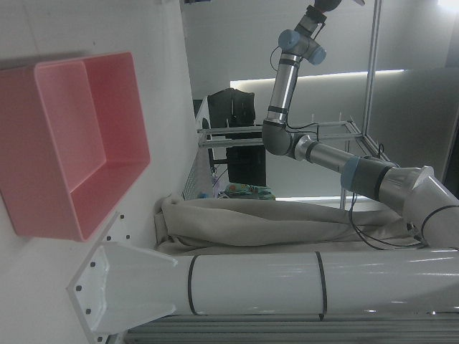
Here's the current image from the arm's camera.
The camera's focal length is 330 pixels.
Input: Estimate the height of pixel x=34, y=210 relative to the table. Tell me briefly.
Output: Pixel x=34, y=210 is 44 millimeters above the table.
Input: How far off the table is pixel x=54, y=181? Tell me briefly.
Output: Measured up from the table, pixel x=54, y=181 is at 86 millimeters.
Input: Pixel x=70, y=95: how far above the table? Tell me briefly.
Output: Measured up from the table, pixel x=70, y=95 is at 0 millimeters.
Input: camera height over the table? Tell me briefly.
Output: The lens's height over the table is 346 millimeters.
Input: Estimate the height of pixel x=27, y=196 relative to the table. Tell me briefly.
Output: Relative to the table, the height of pixel x=27, y=196 is 41 millimeters.
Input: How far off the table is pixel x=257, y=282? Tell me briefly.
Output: Pixel x=257, y=282 is 329 millimeters above the table.
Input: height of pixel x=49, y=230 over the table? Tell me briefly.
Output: Measured up from the table, pixel x=49, y=230 is at 55 millimeters.
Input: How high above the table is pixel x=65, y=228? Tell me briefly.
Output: Relative to the table, the height of pixel x=65, y=228 is 80 millimeters.
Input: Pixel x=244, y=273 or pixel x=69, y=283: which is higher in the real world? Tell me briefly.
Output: The one that's higher is pixel x=244, y=273.
